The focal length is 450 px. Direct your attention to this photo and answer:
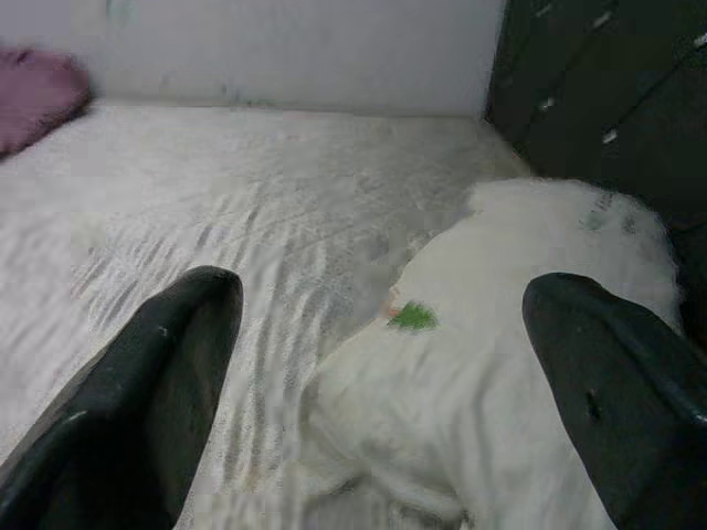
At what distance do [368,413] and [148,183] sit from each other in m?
0.775

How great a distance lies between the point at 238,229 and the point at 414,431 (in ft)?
1.812

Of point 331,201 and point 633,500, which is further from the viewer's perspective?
point 331,201

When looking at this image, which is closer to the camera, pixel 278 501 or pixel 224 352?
pixel 224 352

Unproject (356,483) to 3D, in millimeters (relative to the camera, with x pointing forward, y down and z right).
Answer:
(431, 208, -2)

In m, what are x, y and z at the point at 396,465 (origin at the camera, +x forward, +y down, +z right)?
(0.384, 0.170, 0.032)

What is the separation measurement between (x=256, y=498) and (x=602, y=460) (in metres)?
0.409

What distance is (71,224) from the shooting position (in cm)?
79.8

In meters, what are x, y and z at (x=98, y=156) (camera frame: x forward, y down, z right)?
(1.058, -0.260, -0.613)

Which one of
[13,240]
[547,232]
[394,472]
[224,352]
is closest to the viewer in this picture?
[224,352]

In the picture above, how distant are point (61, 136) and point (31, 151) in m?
0.112

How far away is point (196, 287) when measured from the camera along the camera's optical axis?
8.4cm

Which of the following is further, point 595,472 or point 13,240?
point 13,240

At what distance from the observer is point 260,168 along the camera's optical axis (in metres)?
1.051

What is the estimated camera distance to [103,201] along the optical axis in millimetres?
873

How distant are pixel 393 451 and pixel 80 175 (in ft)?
3.049

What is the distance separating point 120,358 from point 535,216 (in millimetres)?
559

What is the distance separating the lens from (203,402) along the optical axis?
3.27 inches

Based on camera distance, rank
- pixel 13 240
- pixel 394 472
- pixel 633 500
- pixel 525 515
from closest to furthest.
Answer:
pixel 633 500
pixel 525 515
pixel 394 472
pixel 13 240

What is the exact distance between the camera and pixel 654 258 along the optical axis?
0.525m

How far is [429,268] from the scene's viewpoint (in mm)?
505

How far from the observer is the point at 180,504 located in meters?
0.075

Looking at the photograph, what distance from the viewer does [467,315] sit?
1.391 feet
